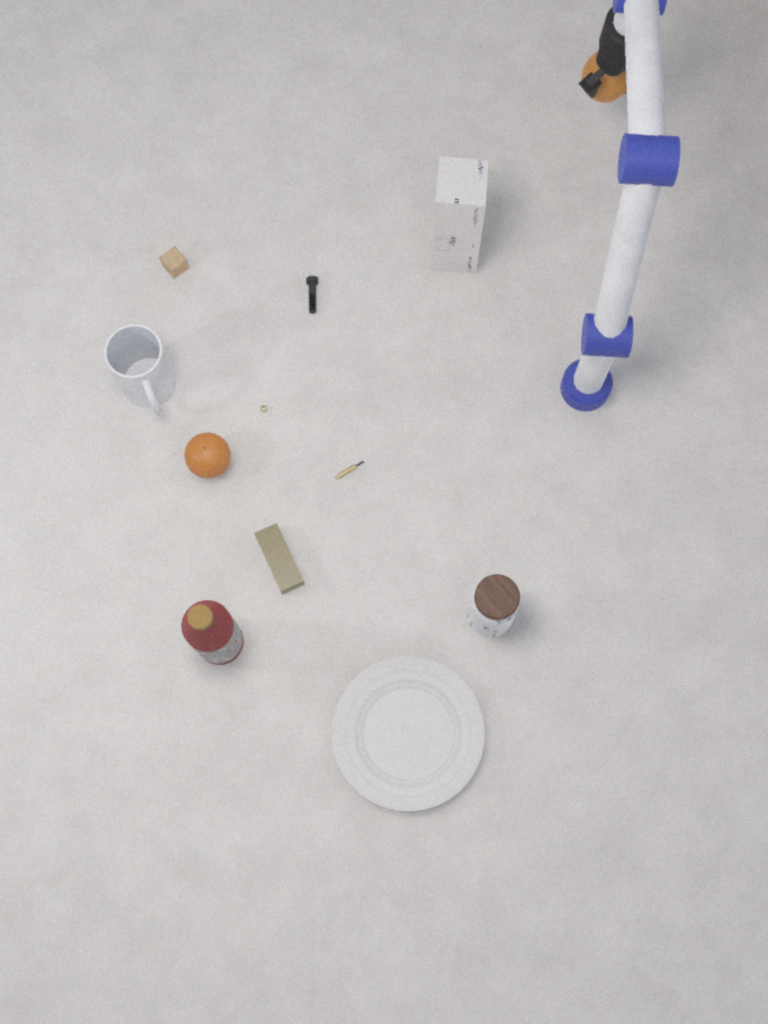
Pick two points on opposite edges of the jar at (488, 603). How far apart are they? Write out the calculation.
Real size ≈ 5.9 cm
Endpoints: (472, 595), (514, 616)
Size in pixels = √((514 − 472)² + (616 − 595)²) = 47 px
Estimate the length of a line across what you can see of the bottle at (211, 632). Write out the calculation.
Real size ≈ 6.2 cm
Endpoints: (195, 650), (230, 614)
Size in pixels = √((230 − 195)² + (650 − 614)²) = 50 px
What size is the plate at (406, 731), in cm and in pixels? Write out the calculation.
Real size ≈ 20.1 cm
Endpoints: (354, 679), (462, 787)
Size in pixels = √((462 − 354)² + (787 − 679)²) = 153 px
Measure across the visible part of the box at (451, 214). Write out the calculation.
Real size ≈ 6.5 cm
Endpoints: (435, 213), (483, 217)
Size in pixels = √((483 − 435)² + (217 − 213)²) = 48 px
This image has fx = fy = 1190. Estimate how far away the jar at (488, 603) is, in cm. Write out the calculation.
Depth = focal length × real size / size in pixels = 1190 × 5.9 / 47 = 149.4 cm
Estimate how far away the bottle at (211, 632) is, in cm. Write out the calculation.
Depth = focal length × real size / size in pixels = 1190 × 6.2 / 50 = 147.6 cm
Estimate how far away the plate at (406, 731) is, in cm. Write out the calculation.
Depth = focal length × real size / size in pixels = 1190 × 20.1 / 153 = 156.3 cm
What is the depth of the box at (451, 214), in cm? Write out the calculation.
Depth = focal length × real size / size in pixels = 1190 × 6.5 / 48 = 161.1 cm
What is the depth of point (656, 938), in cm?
152.0
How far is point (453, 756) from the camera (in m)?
1.577
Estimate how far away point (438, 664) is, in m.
1.602
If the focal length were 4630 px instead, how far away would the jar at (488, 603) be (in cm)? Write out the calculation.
Depth = focal length × real size / size in pixels = 4630 × 5.9 / 47 = 581.2 cm
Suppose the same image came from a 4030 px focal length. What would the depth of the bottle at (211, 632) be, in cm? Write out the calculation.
Depth = focal length × real size / size in pixels = 4030 × 6.2 / 50 = 499.7 cm
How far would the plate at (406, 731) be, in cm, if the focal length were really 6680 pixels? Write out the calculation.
Depth = focal length × real size / size in pixels = 6680 × 20.1 / 153 = 877.6 cm
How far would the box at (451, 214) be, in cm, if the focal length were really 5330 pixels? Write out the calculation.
Depth = focal length × real size / size in pixels = 5330 × 6.5 / 48 = 721.8 cm
